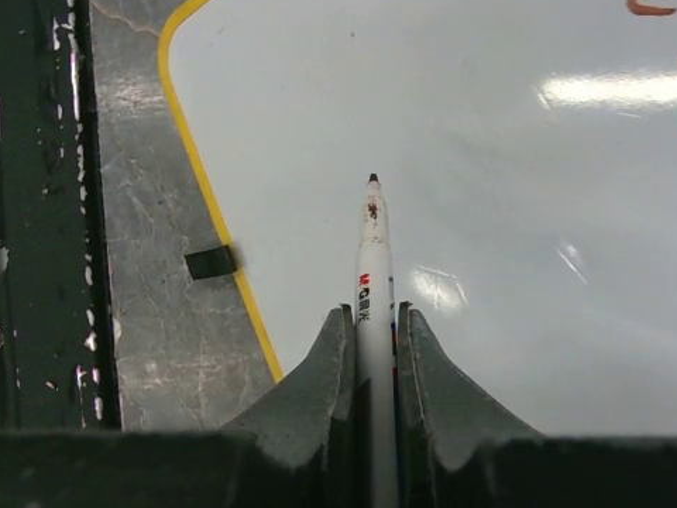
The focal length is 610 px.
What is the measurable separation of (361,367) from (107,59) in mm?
271

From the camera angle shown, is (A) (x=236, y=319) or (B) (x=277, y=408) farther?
(A) (x=236, y=319)

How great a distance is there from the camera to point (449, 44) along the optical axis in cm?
20.4

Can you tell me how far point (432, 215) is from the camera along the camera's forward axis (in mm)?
223

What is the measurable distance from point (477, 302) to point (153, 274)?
0.571 ft

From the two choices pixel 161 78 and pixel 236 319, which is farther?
pixel 236 319

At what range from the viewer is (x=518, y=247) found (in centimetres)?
20.6

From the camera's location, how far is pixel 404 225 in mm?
232

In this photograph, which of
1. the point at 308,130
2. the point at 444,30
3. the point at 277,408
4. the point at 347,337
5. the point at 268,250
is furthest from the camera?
the point at 268,250

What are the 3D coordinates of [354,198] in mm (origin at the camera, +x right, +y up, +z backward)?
(7, 22, -243)

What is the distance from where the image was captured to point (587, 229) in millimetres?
190

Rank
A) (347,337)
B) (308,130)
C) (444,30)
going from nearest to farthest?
(347,337) → (444,30) → (308,130)

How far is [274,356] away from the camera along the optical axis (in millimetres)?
289

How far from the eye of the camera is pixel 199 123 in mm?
281

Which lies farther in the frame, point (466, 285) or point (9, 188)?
point (9, 188)

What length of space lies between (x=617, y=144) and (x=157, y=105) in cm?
22.7

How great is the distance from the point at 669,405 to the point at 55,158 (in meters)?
0.294

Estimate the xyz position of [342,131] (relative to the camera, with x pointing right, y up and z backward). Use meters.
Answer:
(0.002, 0.048, -0.239)

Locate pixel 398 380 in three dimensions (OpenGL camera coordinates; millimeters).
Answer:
(10, -20, -97)

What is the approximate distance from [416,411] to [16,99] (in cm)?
30.5

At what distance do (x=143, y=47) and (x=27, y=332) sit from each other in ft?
0.507

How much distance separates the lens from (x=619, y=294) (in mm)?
188

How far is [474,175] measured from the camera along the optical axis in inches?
8.25
